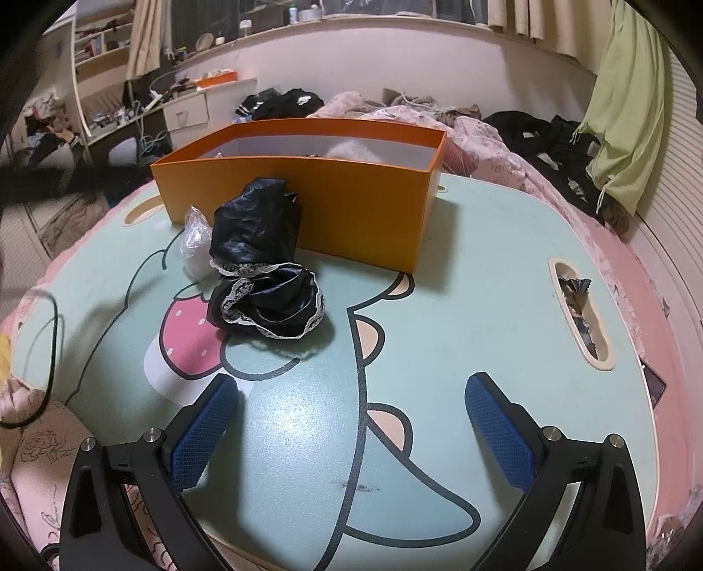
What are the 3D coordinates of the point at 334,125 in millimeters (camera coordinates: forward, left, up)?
(222, 16, 166)

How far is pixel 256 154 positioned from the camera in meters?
0.259

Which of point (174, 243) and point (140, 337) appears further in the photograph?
point (174, 243)

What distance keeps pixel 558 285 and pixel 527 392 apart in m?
0.094

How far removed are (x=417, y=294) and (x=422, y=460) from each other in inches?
3.52

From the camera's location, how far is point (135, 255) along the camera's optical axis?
0.192 m

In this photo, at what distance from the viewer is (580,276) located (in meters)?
0.158

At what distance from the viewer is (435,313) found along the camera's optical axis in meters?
0.140

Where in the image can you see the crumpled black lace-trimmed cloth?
(263, 268)

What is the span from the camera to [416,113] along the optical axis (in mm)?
508

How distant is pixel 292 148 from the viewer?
0.244 metres

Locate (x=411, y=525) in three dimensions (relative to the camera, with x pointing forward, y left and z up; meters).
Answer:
(0.072, -0.022, -0.083)

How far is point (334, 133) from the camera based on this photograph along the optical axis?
0.225m

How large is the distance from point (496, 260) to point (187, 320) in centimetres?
20.5

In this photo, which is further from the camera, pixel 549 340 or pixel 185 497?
pixel 549 340

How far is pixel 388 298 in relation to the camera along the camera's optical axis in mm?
148

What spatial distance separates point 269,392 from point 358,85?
141.5 cm
